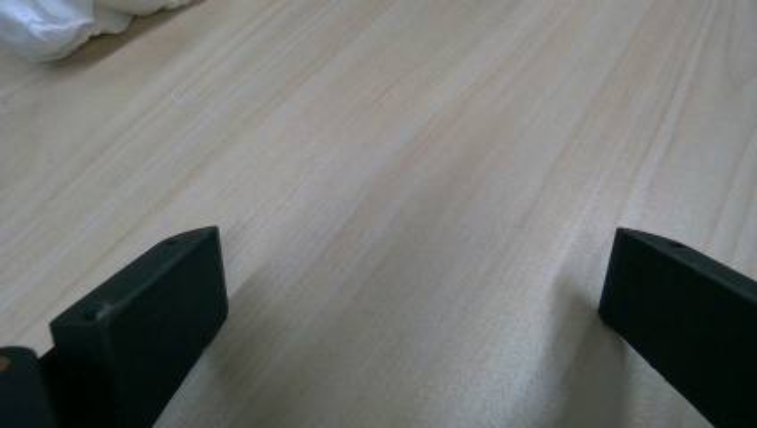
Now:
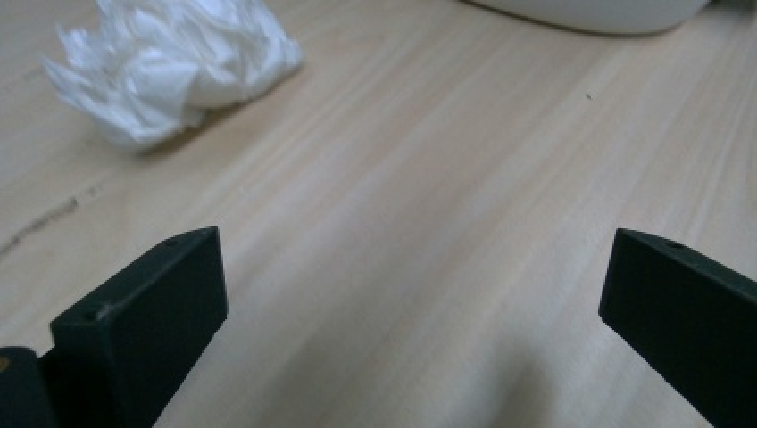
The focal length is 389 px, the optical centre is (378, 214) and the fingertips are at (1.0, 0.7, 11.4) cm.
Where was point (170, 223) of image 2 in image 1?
[89, 136]
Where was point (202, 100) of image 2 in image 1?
[122, 3]
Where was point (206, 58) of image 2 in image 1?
out of view
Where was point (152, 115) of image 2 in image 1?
[56, 7]
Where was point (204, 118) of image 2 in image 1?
[129, 24]
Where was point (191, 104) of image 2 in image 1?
[107, 5]
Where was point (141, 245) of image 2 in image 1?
[55, 159]
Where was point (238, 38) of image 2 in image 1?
out of view
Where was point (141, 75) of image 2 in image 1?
out of view
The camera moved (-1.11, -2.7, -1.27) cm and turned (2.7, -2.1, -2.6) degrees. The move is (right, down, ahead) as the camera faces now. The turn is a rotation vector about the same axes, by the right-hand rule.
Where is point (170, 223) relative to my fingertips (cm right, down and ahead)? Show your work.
Match in image 1: (89, 136)
Lens distortion: small
Corrected for the turn = (89, 136) rotated by (-2.7, 2.1, 2.6) degrees = (116, 144)
Parallax in y = 144 − 223 = -79 px
Pixels from centre = 144 − 214 = -70 px
Depth = (focal length × move down − pixels from centre × move ahead) ÷ parallax = (389 × (-2.7) − (-70) × (-1.27)) ÷ (-79) = (-1050.3 − 88.9) ÷ (-79) = -1139.2 ÷ (-79) = 14.4 cm
Right of the camera = (x − centre x) × depth ÷ focal length = (170 − 378) × 14.4 ÷ 389 = -7.7 cm
Down from the camera = (y − centre y) × depth ÷ focal length = (223 − 214) × 14.4 ÷ 389 = 0.3 cm
Offset = (right, down, depth) − fingertips = (-7.7, 0.3, 14.4) − (1.0, 0.7, 11.4) = (-8.7, -0.4, 3.0) cm
If I closed now, would that point be between the fingertips? no
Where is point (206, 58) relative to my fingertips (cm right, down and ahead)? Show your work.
Match in image 1: out of view, so can't triangulate
Estimated depth ≈ 13.7 cm
Right of the camera = (x − centre x) × depth ÷ focal length = (206 − 378) × 13.7 ÷ 389 = -6.1 cm
Down from the camera = (y − centre y) × depth ÷ focal length = (58 − 214) × 13.7 ÷ 389 = -5.5 cm
Offset = (right, down, depth) − fingertips = (-6.1, -5.5, 13.7) − (1.0, 0.7, 11.4) = (-7.1, -6.2, 2.3) cm
If I closed now, would that point be between the fingertips? no
